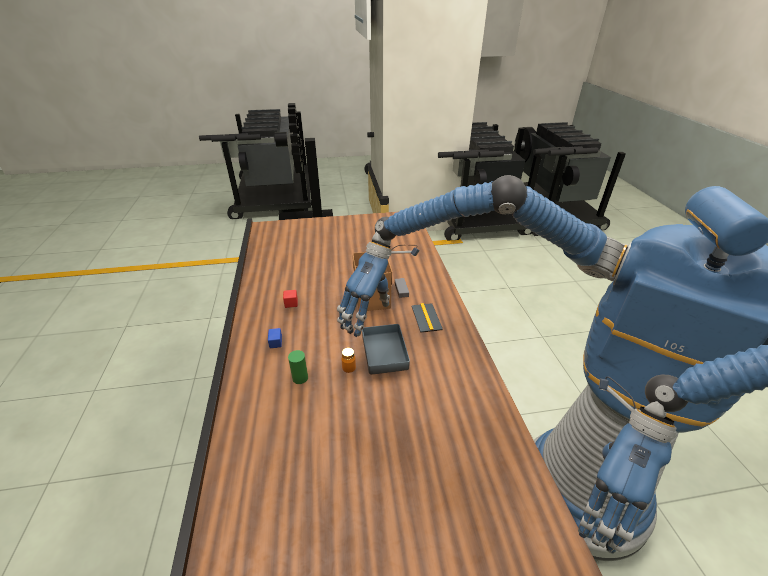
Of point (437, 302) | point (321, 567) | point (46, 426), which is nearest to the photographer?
point (321, 567)

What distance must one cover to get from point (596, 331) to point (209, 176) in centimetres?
520.8

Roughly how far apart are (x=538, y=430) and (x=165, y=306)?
2835mm

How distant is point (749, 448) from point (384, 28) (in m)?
3.579

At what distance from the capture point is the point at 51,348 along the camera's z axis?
2.857 meters

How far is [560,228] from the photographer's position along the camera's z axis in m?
1.216

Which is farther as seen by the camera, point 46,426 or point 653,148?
point 653,148

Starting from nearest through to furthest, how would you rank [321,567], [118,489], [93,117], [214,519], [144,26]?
[321,567]
[214,519]
[118,489]
[144,26]
[93,117]

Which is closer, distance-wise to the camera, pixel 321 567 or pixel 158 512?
pixel 321 567

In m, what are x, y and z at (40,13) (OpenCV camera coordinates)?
(-3.766, -3.009, 4.485)

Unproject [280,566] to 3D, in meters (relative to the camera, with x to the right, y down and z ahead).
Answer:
(-0.268, 0.721, 1.059)

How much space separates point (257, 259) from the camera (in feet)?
7.279

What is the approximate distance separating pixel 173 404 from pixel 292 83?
4377 mm

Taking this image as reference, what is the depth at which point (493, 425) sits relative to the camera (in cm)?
139.6

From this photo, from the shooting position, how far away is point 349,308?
1.359 m

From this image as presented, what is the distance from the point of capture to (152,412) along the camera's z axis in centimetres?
243.8

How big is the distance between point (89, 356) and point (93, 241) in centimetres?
175.1

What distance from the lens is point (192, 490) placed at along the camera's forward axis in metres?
1.190

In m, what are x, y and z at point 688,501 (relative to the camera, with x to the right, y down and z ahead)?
(1.511, 1.060, 2.030)

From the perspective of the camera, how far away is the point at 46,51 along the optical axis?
468.9 cm

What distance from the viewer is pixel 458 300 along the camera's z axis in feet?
6.364

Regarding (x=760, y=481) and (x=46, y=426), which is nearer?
(x=760, y=481)

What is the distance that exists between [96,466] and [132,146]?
15.351ft
